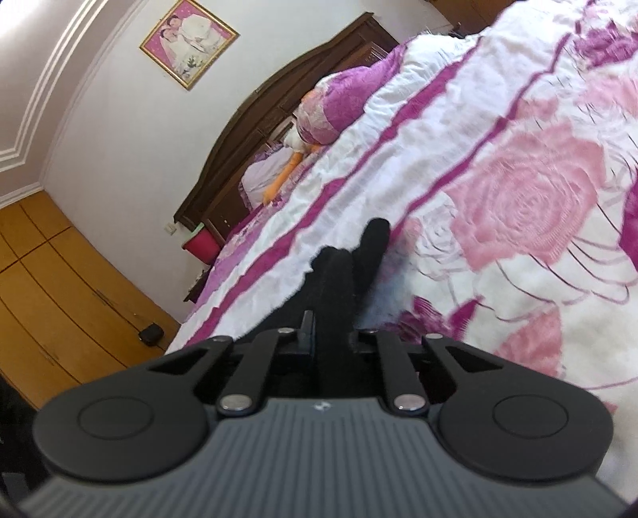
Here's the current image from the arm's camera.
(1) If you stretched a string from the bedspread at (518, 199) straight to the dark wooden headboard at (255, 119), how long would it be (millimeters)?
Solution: It comes to 2043 mm.
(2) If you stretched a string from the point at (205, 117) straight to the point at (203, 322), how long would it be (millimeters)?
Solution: It comes to 1720 mm.
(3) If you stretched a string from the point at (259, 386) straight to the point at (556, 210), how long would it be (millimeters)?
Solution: It comes to 152 mm.
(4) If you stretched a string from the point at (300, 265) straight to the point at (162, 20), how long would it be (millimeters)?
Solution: It comes to 2474 mm.
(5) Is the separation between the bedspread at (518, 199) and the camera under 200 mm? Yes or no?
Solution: Yes
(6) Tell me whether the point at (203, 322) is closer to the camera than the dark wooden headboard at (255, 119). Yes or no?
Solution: Yes
